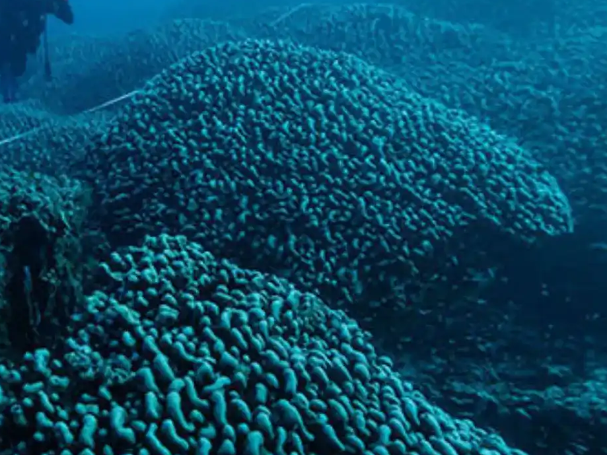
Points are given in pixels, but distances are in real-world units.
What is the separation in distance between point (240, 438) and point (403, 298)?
2.38 m

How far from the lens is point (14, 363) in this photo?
3012 millimetres

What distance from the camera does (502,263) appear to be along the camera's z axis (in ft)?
16.0

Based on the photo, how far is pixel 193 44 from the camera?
34.1 feet

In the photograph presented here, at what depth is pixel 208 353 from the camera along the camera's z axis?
2.57m

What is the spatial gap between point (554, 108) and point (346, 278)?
354cm

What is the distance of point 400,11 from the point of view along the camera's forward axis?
1001cm

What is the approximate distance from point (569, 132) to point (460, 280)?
2.37 meters

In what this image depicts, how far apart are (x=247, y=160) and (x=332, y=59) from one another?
1765 millimetres

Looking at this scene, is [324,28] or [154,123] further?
[324,28]

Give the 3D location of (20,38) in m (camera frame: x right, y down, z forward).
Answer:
(-4.21, -2.82, 8.27)

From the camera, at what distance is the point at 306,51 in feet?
19.0

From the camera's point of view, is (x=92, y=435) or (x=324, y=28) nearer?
(x=92, y=435)

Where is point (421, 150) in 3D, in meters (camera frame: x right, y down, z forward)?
(0.91, -0.62, 4.97)

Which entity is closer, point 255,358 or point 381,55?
point 255,358

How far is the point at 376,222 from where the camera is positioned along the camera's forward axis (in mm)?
4439

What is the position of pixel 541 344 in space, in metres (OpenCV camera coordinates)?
(1.61, 0.81, 4.47)

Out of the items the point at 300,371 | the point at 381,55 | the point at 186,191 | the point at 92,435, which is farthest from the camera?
the point at 381,55

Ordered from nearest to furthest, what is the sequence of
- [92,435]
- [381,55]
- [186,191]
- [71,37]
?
[92,435] < [186,191] < [381,55] < [71,37]

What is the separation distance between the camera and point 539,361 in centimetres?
435

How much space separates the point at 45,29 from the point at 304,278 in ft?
22.2

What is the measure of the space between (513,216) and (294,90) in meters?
2.02

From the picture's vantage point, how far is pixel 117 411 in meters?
2.21
